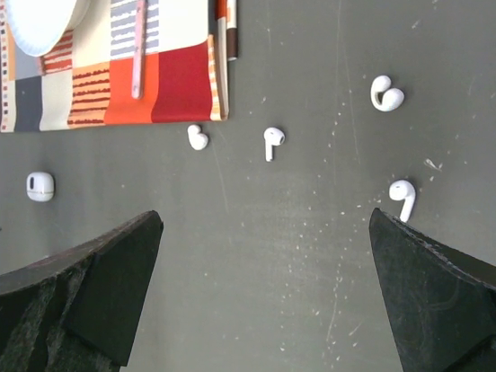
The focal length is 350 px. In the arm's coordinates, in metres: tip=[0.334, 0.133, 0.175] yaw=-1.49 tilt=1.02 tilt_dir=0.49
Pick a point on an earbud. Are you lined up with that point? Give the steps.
Earbud: pixel (403, 190)
Going straight down, the gripper lands at: (373, 199)
Gap right in the image ≈ 0.026 m
Gap up in the image ≈ 0.009 m
Image right, in the arm's axes = (cos(yaw), sin(yaw)) = (cos(-1.49), sin(-1.49)) = (0.081, -0.997)
Image up, in the arm's axes = (-sin(yaw), cos(yaw)) = (0.997, 0.081)
Move = gap right × image right + gap up × image up = 0.026 × (0.081, -0.997) + 0.009 × (0.997, 0.081) = (0.011, -0.025) m
Target = tip + move = (0.334, 0.133) + (0.011, -0.025) = (0.345, 0.108) m
Distance to move = √(0.011² + (-0.025)²) = 0.027 m
Lined up (within 0.02 m)? 0.027 ≥ 0.02, so no
